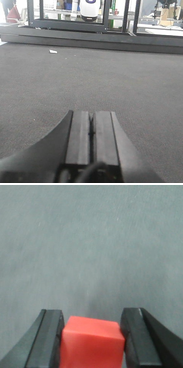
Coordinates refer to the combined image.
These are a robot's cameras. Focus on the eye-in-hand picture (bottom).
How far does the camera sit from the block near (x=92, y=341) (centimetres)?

9.9 cm

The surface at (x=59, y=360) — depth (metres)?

0.093 m

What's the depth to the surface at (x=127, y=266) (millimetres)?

310 mm

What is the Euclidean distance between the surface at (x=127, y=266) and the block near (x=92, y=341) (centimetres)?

22.5 cm

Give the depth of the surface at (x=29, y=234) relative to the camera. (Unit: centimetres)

33.4 cm

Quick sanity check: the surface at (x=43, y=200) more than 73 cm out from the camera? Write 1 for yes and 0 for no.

0

